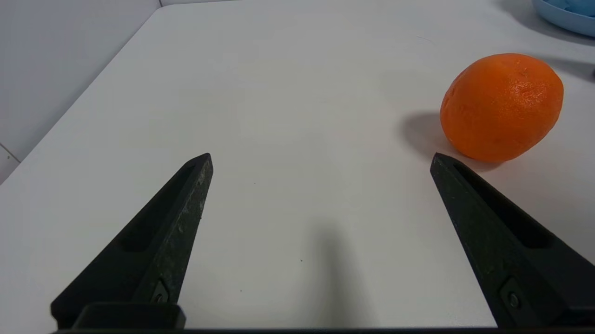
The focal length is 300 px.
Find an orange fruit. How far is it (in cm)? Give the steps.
Position in the image: (500, 108)
Edges: (468, 66), (534, 145)
Size in the image = √((534 − 468)² + (145 − 66)²) = 103 px
True size ≈ 7.0 cm
Depth = focal length × true size ÷ size in the image = 300 × 7.0 ÷ 103 = 20.4 cm
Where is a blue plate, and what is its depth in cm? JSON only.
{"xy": [579, 23], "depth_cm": 35.8}
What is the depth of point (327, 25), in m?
0.440
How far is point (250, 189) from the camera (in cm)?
22.8
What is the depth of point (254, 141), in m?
0.266
